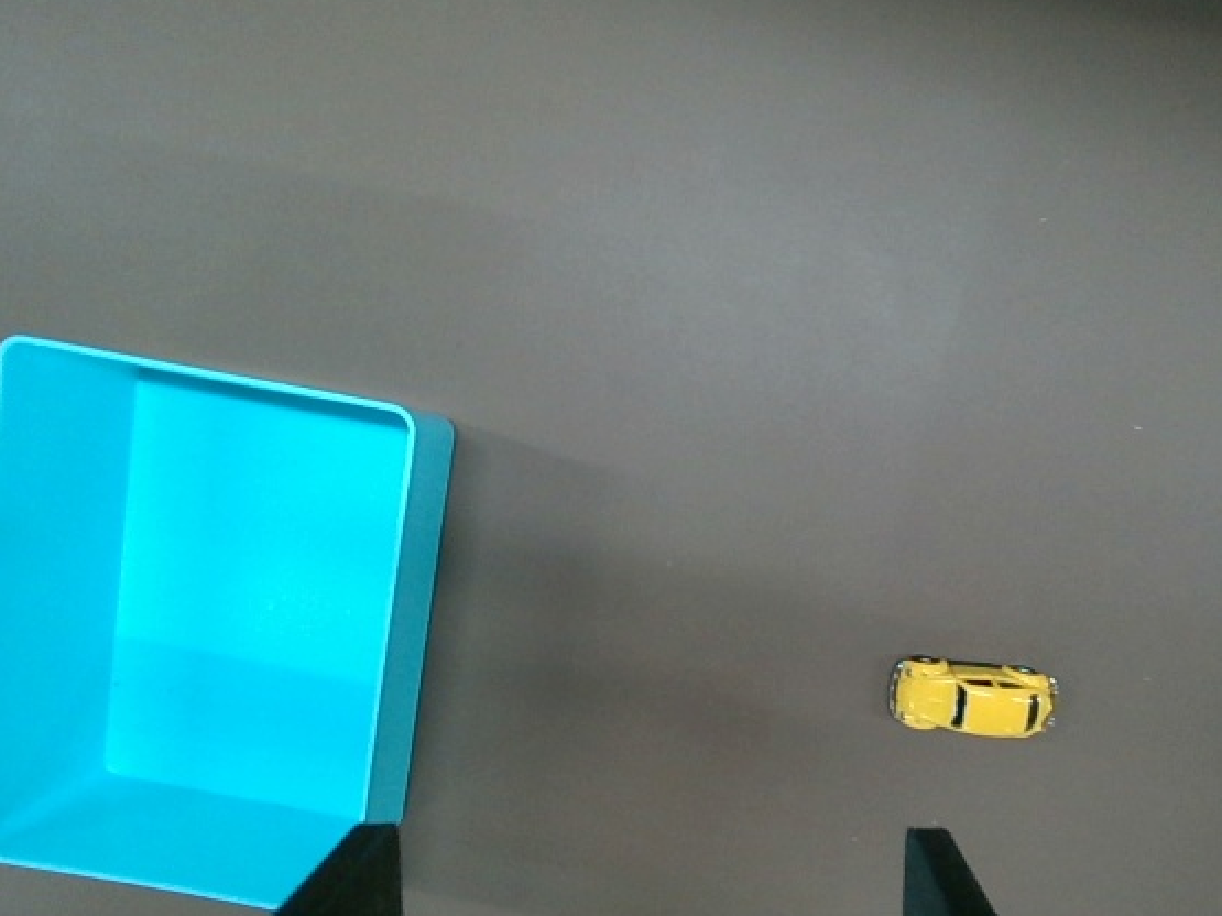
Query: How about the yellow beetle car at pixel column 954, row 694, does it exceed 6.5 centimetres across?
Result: no
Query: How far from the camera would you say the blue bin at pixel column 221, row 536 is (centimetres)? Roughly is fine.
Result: 59
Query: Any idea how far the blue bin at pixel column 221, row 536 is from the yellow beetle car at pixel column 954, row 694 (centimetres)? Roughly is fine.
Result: 51
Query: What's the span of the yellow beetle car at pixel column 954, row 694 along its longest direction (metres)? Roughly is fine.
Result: 0.11
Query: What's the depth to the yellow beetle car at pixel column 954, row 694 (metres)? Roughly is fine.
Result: 0.56
